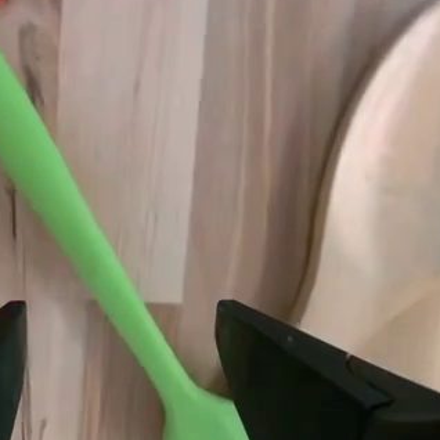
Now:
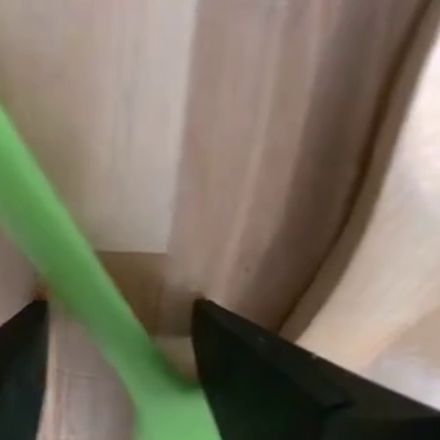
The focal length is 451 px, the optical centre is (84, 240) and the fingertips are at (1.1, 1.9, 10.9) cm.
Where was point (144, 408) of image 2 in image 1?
[174, 414]
